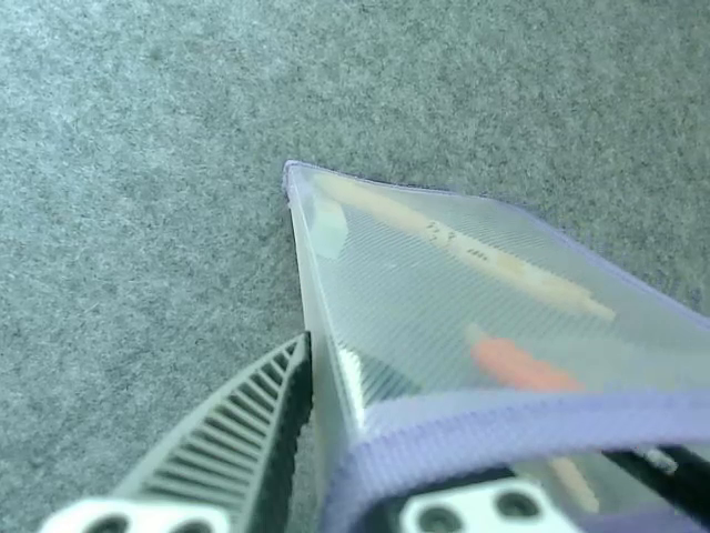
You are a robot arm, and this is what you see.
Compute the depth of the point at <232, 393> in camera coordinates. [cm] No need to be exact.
11
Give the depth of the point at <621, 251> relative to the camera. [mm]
325
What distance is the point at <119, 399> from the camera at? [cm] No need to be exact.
24
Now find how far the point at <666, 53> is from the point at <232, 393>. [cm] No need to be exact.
38
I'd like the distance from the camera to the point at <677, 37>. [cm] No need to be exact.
35
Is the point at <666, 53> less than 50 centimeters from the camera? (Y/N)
Y.
